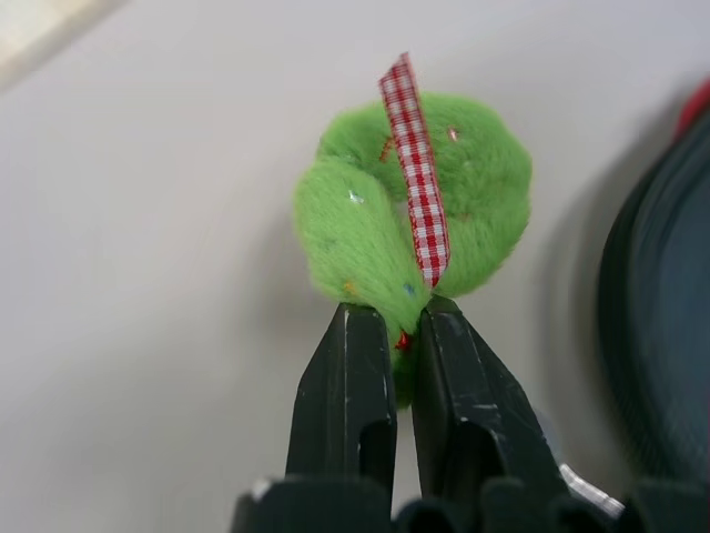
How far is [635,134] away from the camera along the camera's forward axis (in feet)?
0.454

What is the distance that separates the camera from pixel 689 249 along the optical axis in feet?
0.375

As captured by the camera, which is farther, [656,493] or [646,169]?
[646,169]

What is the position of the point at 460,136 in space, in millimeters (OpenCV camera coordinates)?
(24, -30, 98)

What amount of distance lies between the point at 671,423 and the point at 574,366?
0.080 ft

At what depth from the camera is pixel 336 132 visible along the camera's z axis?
0.105m

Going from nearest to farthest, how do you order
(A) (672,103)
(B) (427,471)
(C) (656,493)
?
(C) (656,493) → (B) (427,471) → (A) (672,103)

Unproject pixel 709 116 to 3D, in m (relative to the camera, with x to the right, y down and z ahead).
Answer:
(0.098, -0.042, 0.119)

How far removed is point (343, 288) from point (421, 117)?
0.139 feet

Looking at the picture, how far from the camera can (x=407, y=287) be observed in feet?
0.276

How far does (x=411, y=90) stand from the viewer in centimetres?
9.7

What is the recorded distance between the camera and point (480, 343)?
7.5 centimetres

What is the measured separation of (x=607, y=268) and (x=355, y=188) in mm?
79

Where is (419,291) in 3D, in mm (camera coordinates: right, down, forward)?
(13, 4, 86)

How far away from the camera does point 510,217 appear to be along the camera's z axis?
0.101 metres

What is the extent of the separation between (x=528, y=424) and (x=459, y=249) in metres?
0.044

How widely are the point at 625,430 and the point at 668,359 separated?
21mm

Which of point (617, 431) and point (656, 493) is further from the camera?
point (617, 431)

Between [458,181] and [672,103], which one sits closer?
[458,181]

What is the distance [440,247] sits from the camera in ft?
0.310

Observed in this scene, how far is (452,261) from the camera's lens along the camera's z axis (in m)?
0.096

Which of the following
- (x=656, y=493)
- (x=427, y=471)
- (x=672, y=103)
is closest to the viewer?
(x=656, y=493)

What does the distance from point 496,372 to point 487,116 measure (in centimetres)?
5.8
